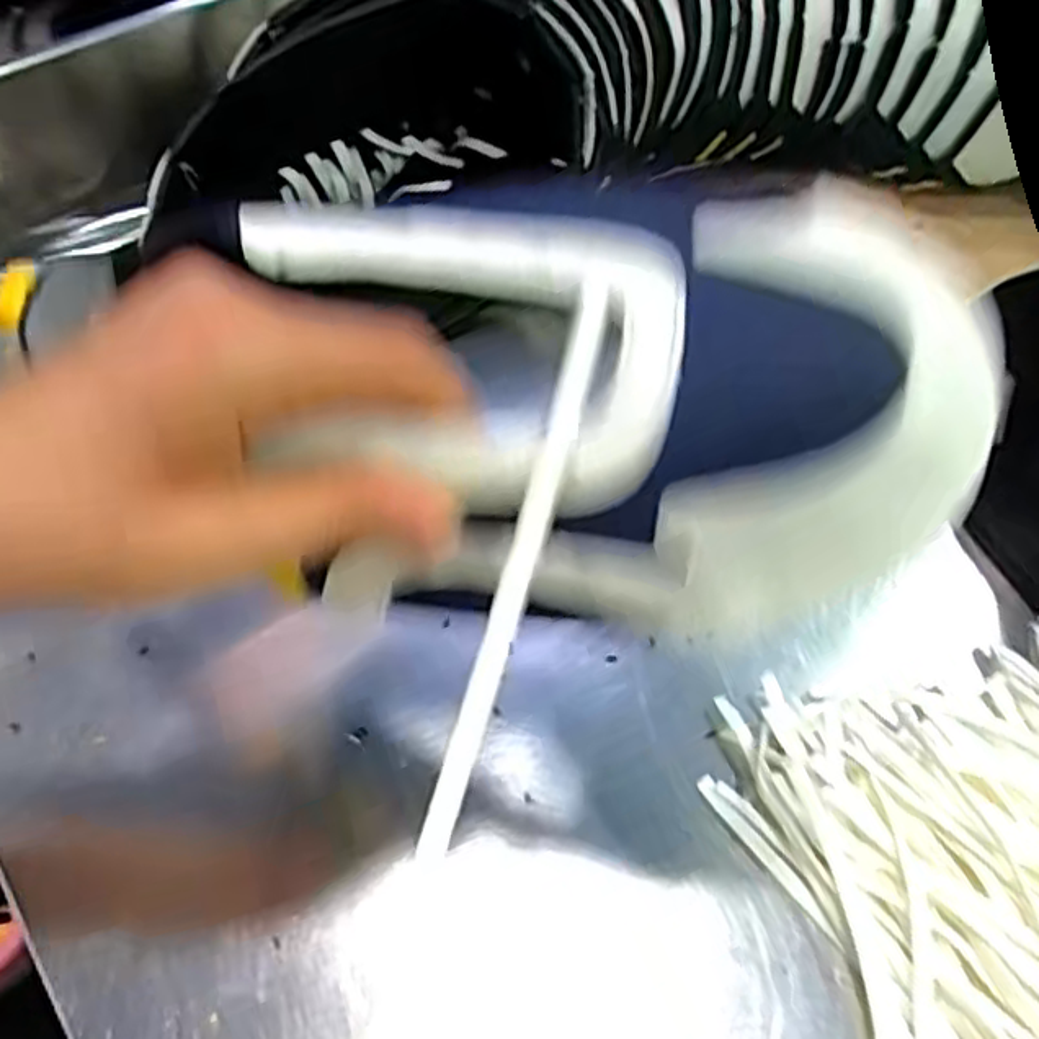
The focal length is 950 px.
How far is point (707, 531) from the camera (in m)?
0.199
